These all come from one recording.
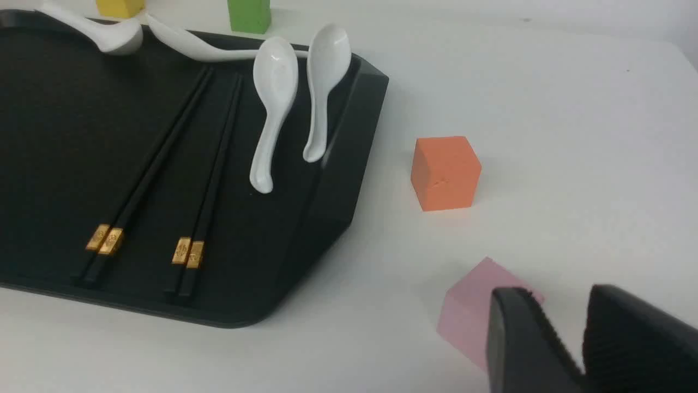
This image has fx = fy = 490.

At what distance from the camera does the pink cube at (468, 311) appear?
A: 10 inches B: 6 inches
A
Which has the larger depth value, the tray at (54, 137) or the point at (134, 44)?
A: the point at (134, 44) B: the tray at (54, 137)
A
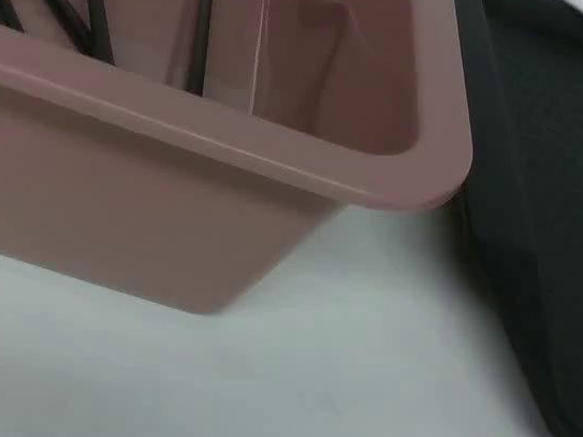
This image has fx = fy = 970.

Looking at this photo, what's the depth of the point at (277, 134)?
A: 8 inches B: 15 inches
A
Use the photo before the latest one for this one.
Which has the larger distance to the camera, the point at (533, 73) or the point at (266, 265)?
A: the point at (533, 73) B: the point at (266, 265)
A
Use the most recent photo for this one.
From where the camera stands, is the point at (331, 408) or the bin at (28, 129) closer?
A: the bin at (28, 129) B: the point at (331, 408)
A
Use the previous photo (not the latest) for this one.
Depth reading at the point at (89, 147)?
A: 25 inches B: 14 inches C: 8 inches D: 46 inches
B
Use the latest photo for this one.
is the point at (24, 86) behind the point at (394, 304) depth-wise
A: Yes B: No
B
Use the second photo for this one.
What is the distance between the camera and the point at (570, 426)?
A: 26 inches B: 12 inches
B
